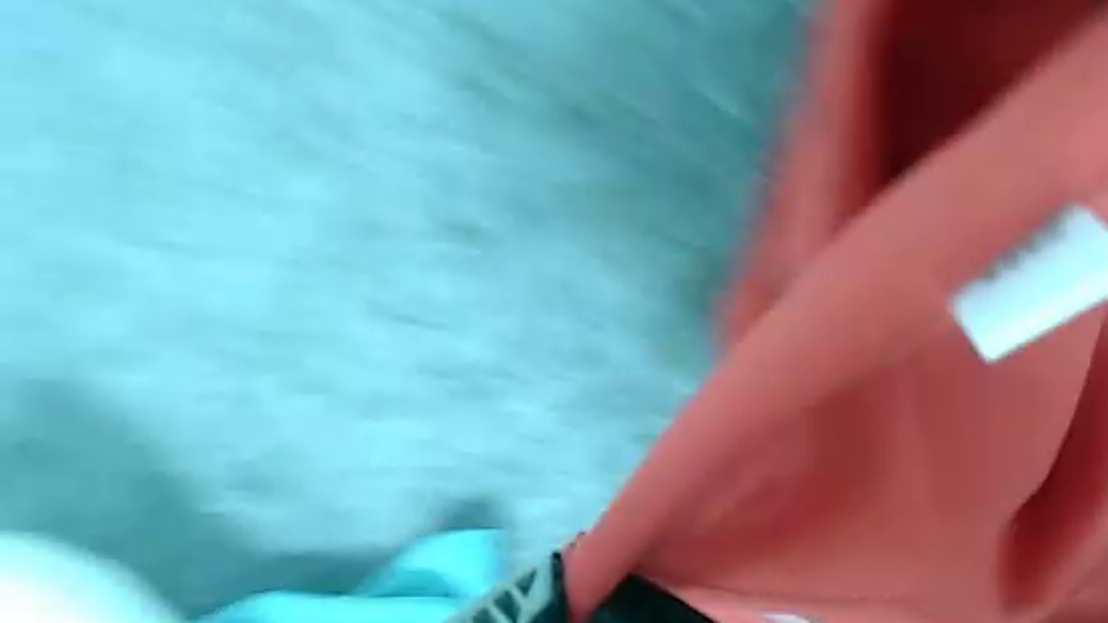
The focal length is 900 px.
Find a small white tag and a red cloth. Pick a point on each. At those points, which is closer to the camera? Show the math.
Small white tag: at (1074, 263), depth ≈ 19.5 cm
Red cloth: at (954, 509), depth ≈ 21.6 cm
Comparison: 19.5 < 21.6
Closer to the camera: small white tag
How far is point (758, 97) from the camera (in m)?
0.220
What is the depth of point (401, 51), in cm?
23.3
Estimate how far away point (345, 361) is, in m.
0.255
